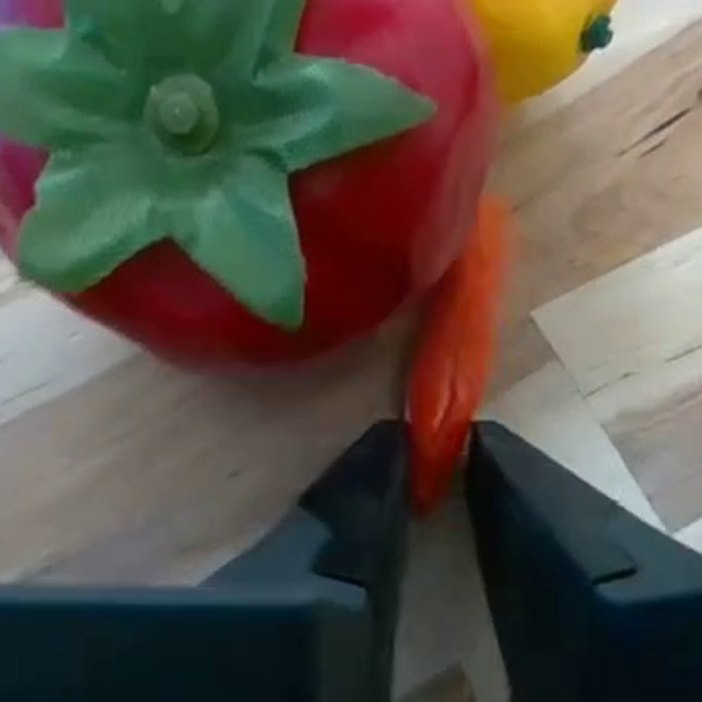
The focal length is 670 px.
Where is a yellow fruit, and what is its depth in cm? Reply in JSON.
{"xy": [537, 15], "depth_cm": 9.9}
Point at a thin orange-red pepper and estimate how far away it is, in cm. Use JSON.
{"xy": [455, 344], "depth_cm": 10.7}
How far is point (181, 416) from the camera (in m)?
0.11
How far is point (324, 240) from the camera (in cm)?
6.9
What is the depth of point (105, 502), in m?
0.10
